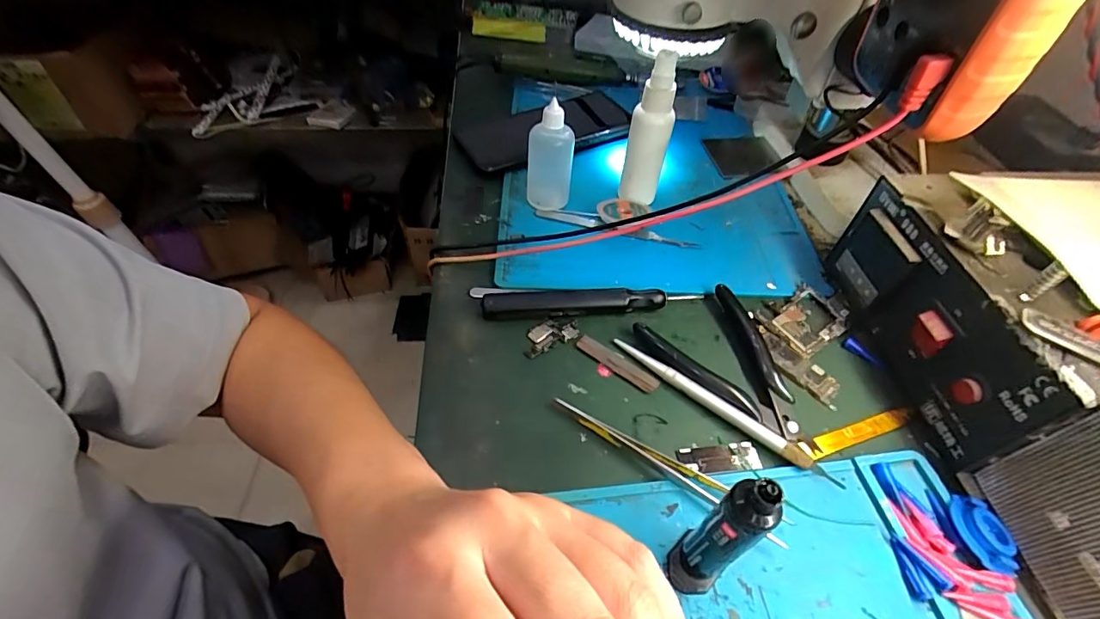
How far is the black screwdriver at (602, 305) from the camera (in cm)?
32.3
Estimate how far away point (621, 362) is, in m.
0.299
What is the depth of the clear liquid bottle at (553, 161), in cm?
36.7
